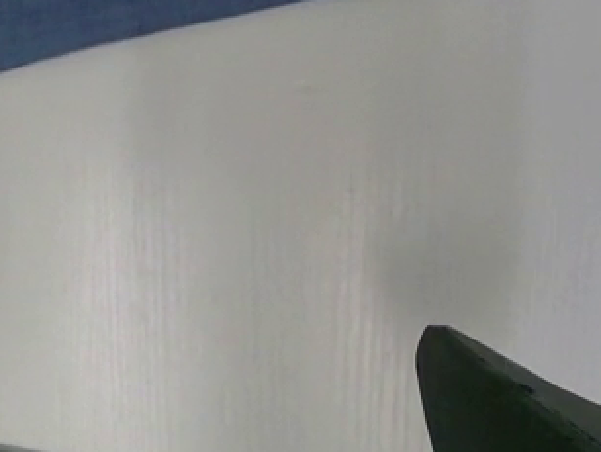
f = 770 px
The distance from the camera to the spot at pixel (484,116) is 30 cm.
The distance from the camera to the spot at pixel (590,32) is 29 cm.
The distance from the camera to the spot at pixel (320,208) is 32 cm.
